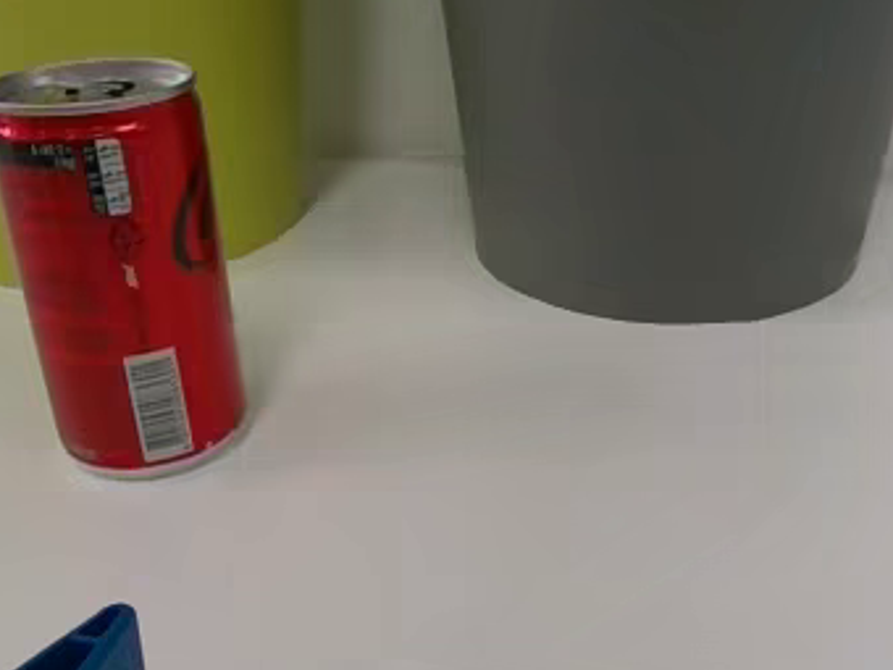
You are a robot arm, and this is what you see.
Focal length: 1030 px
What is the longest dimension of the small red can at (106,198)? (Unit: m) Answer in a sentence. The actual length of the small red can at (106,198) is close to 0.111m.
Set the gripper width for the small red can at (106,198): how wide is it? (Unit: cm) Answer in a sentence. The small red can at (106,198) is roughly 4.9cm across.
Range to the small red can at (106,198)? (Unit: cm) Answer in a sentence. Measured from the camera, the small red can at (106,198) is 24.5cm away.
